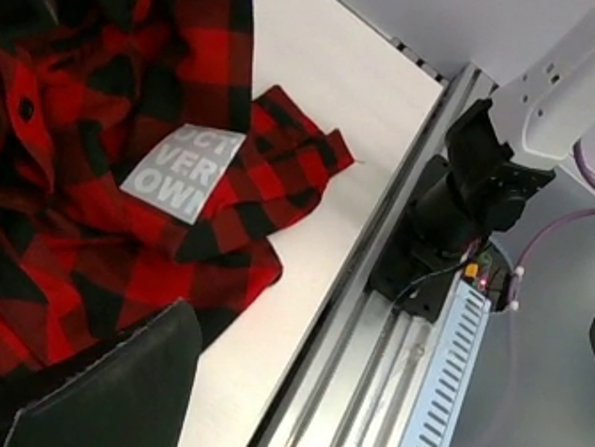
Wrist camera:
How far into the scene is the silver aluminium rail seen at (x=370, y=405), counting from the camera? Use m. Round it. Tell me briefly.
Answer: The silver aluminium rail seen at (x=370, y=405) sits about 0.52 meters away.
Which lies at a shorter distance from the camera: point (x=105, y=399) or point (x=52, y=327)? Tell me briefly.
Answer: It looks like point (x=105, y=399) is nearer.
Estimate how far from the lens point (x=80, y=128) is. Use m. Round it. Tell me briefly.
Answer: I'd estimate 0.44 meters.
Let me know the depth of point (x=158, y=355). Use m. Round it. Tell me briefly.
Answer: The camera is 0.13 meters from point (x=158, y=355).
